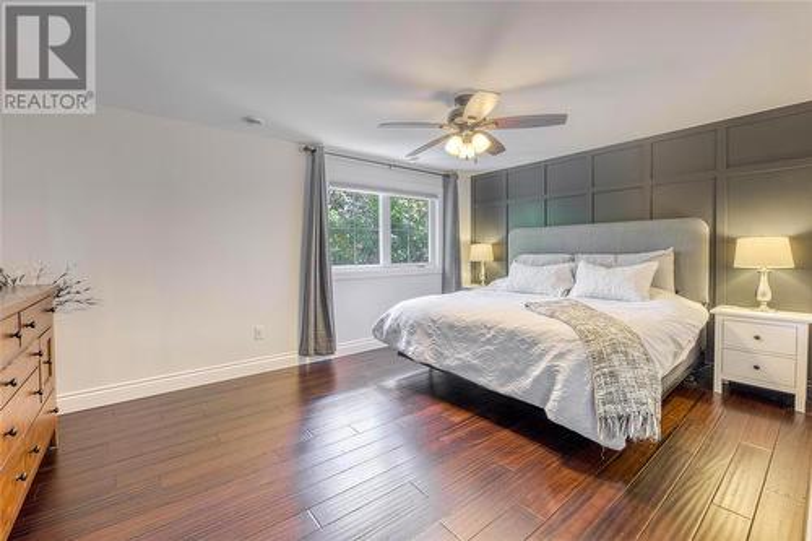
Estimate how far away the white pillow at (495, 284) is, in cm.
414.8
